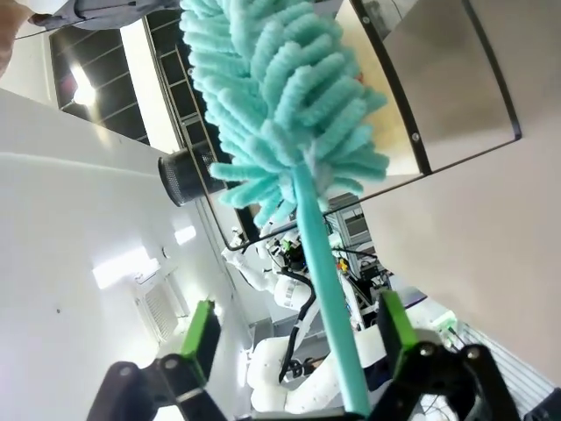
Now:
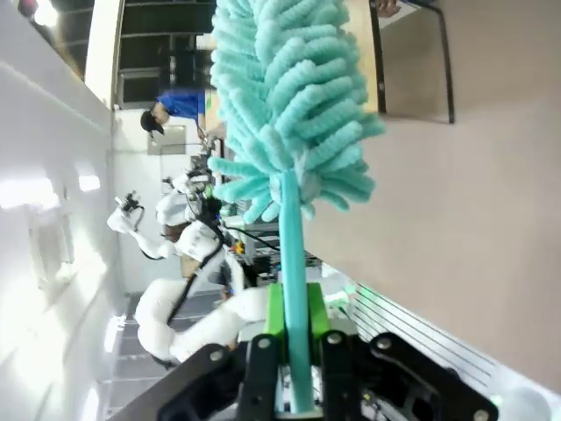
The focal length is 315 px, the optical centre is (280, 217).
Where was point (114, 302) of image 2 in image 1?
[239, 335]
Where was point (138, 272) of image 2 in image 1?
[257, 301]
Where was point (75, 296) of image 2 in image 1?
hidden
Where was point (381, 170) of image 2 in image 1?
[453, 198]
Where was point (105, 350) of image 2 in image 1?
[239, 385]
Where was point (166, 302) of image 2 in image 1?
[274, 362]
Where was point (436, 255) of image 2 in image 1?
[531, 299]
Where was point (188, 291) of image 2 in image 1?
[293, 345]
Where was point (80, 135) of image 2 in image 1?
[161, 194]
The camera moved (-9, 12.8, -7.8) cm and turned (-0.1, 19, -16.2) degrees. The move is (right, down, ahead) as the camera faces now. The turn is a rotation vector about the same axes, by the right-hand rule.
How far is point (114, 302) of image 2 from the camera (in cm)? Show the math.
Match in image 1: (239, 335)
Lens distortion: too large to triangulate
Depth by eye ≈ 475.2 cm
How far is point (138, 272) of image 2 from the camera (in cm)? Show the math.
Match in image 1: (257, 301)
Lens distortion: too large to triangulate
Depth by eye ≈ 566.8 cm
